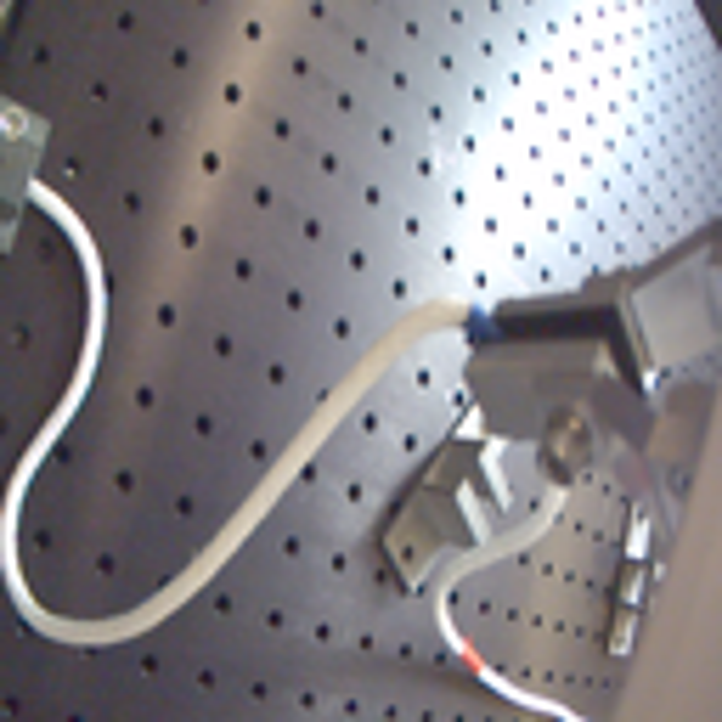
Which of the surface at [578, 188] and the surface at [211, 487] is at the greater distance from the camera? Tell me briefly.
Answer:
The surface at [578, 188], by depth.
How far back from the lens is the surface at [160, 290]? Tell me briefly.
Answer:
Approximately 21.5 centimeters.
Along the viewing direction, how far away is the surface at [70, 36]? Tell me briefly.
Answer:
It's 19.1 centimeters away.
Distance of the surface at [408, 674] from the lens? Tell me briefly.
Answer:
Roughly 28.2 centimeters.
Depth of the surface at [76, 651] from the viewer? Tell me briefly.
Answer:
Estimated at 19.3 centimeters.
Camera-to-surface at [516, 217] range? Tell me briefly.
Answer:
Around 32.7 centimeters.
